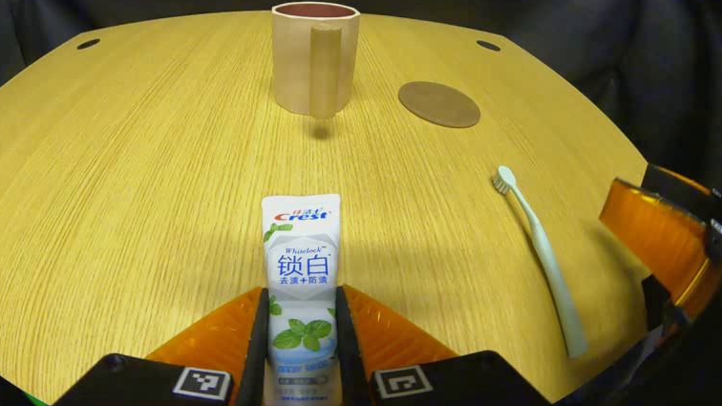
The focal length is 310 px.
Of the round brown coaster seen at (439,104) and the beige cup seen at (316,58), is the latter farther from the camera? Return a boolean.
false
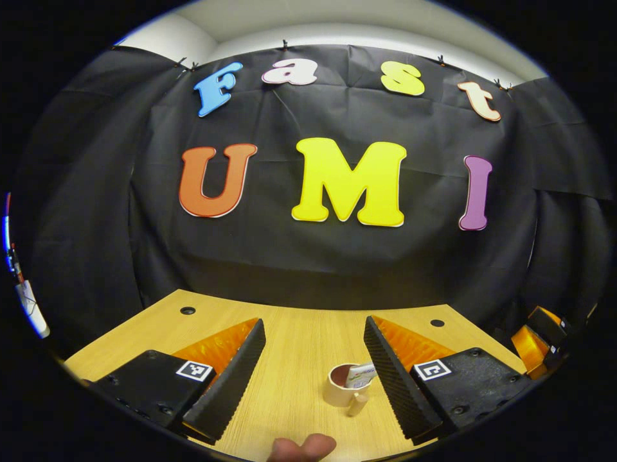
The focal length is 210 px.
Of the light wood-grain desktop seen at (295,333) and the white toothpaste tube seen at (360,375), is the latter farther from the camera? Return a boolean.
false
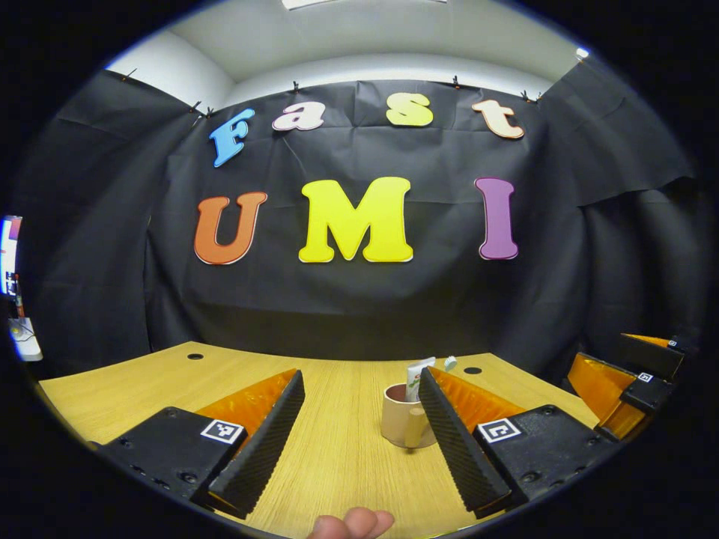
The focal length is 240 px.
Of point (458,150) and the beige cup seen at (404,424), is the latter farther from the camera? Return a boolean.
false
